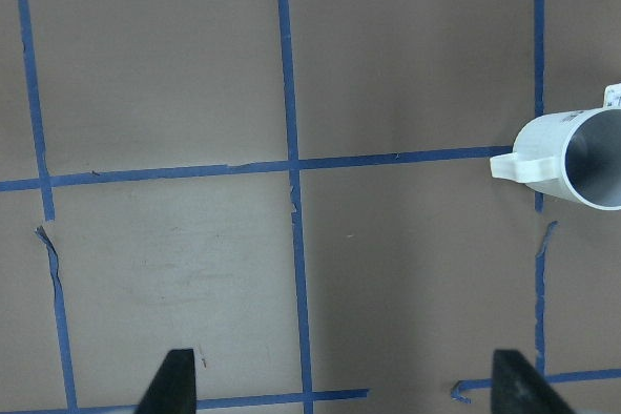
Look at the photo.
the cup offset from the jaw tips along pointing direction:
326 mm
the cup vertical misalignment, end effector frame:
up: 51 mm
L/R of the cup w.r.t. gripper:
right
